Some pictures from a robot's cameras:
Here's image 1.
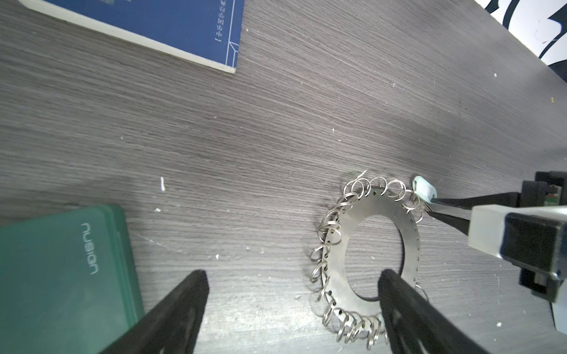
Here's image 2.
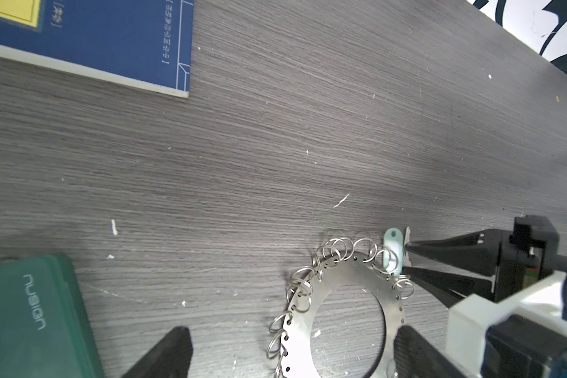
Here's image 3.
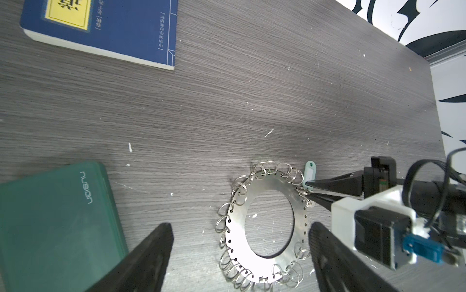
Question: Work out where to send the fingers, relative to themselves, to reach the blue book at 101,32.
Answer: 146 mm to the left; 105 mm up; 144 mm forward

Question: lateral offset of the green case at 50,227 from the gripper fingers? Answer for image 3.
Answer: 150 mm to the left

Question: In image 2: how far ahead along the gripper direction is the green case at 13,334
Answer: 19 mm

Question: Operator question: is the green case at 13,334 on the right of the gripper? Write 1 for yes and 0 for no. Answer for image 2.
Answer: 0

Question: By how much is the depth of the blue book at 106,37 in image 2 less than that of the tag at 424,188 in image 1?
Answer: 100 mm

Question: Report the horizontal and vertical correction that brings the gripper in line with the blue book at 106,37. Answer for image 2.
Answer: 121 mm to the left; 109 mm up

